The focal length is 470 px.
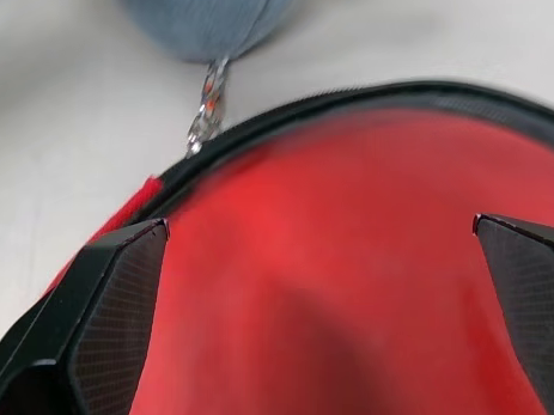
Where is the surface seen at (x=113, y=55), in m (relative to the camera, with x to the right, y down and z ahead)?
(-0.082, -0.076, 0.232)

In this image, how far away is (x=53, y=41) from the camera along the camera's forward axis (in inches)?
9.65

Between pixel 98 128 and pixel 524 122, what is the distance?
0.172 m

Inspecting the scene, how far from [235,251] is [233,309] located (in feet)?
0.055

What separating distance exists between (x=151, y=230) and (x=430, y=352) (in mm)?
61

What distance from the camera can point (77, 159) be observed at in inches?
7.90

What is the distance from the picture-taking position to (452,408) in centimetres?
8.5

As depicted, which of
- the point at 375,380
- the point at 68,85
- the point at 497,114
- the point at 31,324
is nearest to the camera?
the point at 31,324

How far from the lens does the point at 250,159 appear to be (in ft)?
0.498

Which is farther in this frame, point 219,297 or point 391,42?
point 391,42

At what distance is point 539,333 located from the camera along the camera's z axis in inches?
3.21

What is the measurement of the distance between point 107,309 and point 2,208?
0.500ft

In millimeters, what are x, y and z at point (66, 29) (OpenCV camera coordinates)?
(-114, -96, 248)

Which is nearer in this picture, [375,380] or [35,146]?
[375,380]

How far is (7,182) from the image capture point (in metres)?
0.200

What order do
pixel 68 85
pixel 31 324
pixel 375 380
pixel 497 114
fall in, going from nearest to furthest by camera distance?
pixel 31 324 → pixel 375 380 → pixel 497 114 → pixel 68 85

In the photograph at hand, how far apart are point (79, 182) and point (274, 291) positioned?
112 mm

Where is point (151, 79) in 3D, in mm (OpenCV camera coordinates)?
(-59, -60, 220)

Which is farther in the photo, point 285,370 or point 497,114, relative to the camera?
point 497,114

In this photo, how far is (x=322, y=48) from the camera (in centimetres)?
21.3

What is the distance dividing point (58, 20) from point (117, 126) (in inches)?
3.78

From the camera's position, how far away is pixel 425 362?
0.312 ft

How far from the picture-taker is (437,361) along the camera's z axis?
0.305 feet
